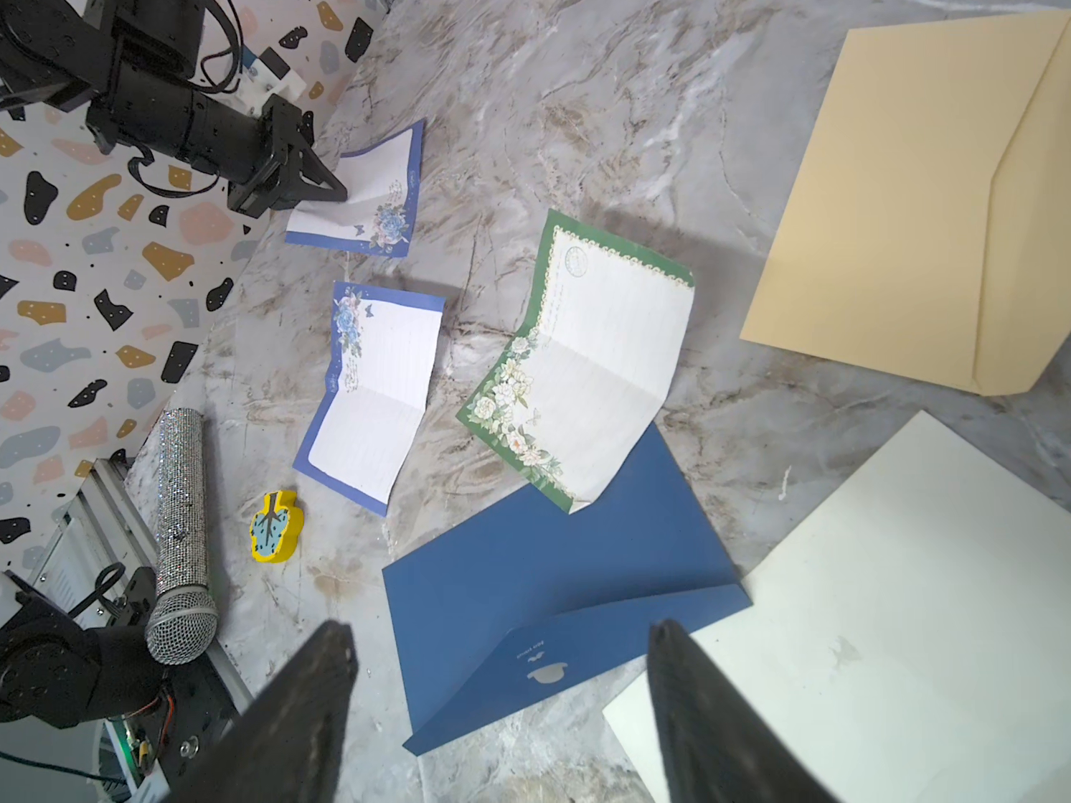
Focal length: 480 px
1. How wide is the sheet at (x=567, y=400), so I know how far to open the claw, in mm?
~119 millimeters
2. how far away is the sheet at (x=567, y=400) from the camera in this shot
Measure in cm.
~33.5 centimeters
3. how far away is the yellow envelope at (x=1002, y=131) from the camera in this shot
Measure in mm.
~261 millimeters
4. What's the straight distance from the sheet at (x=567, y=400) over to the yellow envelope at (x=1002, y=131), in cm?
~27.7 centimeters
